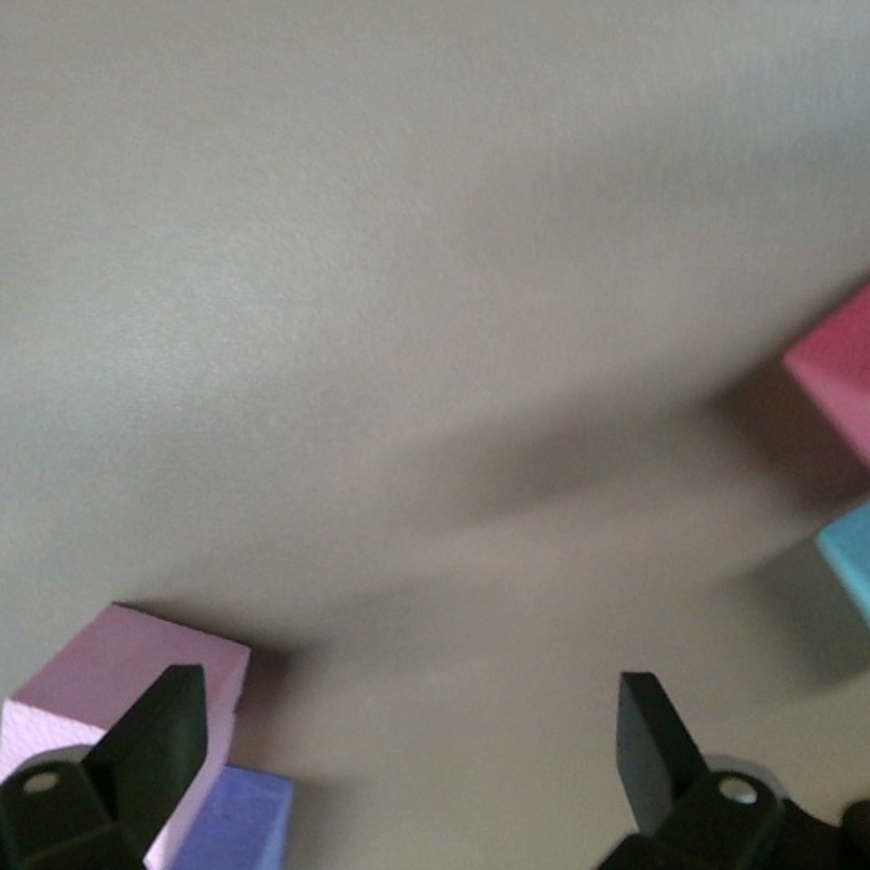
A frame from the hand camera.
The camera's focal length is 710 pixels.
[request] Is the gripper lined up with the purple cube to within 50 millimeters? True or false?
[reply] false
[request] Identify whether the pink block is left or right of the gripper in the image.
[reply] Easy: left.
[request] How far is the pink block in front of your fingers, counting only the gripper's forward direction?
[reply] Approx. 75 millimeters.
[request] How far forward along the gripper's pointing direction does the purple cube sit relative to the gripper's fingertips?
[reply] 99 millimeters forward.
